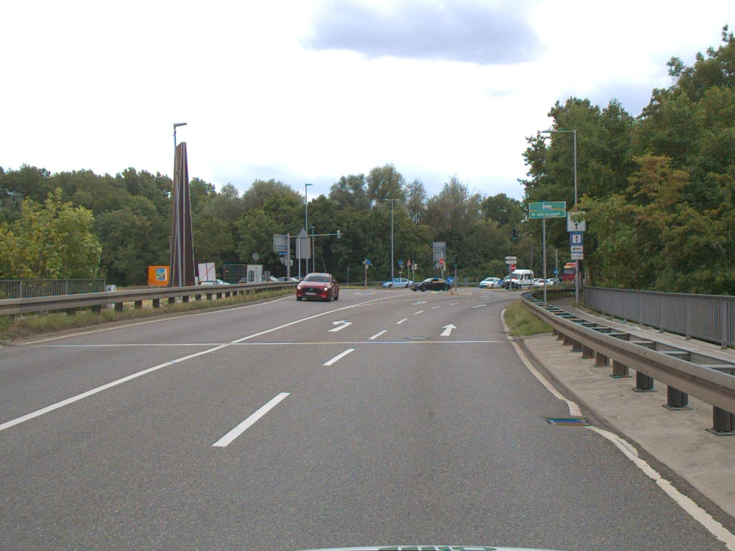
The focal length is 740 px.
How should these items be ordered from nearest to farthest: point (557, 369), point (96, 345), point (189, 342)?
point (557, 369) < point (96, 345) < point (189, 342)

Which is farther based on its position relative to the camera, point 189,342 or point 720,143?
point 720,143

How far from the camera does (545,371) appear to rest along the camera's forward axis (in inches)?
480

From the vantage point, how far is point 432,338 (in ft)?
59.9

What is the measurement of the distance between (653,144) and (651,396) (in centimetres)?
2620

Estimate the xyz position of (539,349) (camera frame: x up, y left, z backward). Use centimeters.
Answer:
(-148, -361, -1536)

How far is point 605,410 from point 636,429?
1128mm

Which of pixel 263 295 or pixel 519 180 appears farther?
pixel 519 180

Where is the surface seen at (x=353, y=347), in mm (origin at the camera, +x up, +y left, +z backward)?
(-1436, 293, -15606)

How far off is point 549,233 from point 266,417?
3408 cm

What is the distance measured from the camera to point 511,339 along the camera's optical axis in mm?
18687

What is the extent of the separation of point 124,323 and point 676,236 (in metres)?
18.5

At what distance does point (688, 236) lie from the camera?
81.9 feet

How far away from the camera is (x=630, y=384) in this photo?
9863mm

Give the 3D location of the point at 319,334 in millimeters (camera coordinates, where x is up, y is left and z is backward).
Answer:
(-1411, 1208, -18712)

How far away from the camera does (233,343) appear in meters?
16.0

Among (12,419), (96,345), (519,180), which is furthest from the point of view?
(519,180)

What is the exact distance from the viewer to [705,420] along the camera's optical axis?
287 inches

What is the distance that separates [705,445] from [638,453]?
1.90ft

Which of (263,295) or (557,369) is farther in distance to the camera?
(263,295)

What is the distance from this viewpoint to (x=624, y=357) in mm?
9266

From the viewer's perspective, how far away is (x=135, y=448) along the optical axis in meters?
6.36

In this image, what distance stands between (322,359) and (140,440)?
6.53 m
